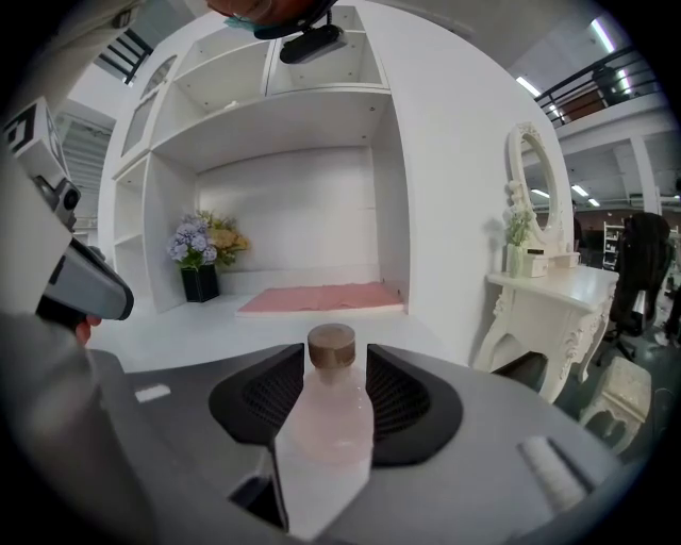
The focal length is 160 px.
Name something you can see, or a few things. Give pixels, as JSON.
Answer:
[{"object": "small clear pinkish bottle", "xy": [330, 420]}, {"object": "white dressing table", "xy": [554, 287]}]

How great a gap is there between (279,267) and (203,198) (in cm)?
42.2

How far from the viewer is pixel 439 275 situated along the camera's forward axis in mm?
552

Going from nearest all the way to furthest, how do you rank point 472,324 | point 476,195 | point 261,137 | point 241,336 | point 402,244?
point 241,336
point 402,244
point 261,137
point 476,195
point 472,324

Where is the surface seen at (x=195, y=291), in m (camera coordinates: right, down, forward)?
(-0.472, 0.070, 0.427)

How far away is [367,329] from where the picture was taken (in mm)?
283

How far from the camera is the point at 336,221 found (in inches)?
20.65

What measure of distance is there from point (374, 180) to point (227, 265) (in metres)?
0.595

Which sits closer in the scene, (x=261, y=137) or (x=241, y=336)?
(x=241, y=336)

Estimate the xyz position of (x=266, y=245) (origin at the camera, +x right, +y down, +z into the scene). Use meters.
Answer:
(-0.249, -0.085, 0.528)

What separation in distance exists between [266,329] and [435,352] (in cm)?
30.0

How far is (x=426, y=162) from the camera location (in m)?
0.482

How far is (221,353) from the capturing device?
0.213m

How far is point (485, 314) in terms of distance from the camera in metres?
0.592

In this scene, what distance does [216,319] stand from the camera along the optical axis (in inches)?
12.90

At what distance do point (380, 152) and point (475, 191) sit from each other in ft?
1.479

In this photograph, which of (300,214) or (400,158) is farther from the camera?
(300,214)

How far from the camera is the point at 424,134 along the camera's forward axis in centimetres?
46.2
